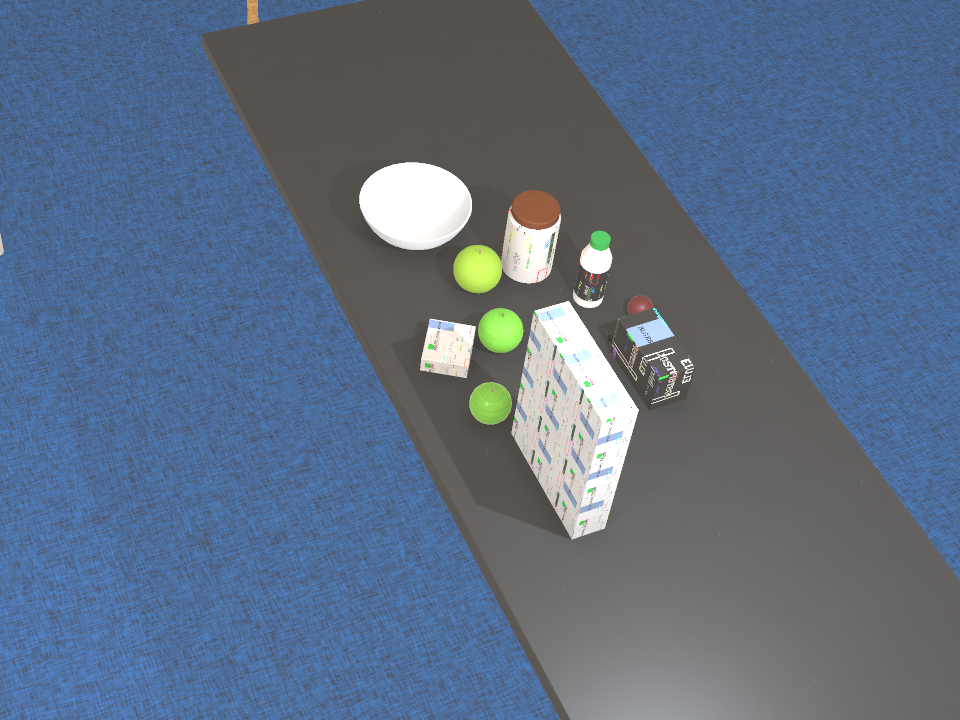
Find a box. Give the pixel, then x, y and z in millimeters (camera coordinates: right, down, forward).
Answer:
[448,348], at (-47, -17, 2292)

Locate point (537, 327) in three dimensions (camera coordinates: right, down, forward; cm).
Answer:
(7.6, -4.3, 203.3)

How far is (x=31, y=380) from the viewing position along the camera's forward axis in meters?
3.33

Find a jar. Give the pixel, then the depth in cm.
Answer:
(531, 236), 234.2 cm

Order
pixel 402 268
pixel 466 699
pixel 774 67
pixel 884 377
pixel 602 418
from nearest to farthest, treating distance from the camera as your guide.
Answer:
pixel 602 418 < pixel 402 268 < pixel 466 699 < pixel 884 377 < pixel 774 67

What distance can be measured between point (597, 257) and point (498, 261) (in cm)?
15.6

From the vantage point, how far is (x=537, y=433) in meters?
2.14

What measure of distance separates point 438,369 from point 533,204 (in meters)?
0.30

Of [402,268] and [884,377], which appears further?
[884,377]

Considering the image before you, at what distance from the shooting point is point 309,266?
3.62 meters

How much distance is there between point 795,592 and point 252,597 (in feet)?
4.24

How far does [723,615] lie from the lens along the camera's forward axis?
2074 millimetres

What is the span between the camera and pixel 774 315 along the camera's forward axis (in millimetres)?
3664

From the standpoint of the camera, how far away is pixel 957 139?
13.598 feet

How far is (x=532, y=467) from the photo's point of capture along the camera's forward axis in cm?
219.3

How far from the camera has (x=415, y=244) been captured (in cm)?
238.7

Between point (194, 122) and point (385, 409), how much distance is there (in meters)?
1.03

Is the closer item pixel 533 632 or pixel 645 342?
pixel 533 632

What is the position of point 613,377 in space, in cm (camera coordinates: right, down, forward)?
(17.1, 2.2, 196.8)
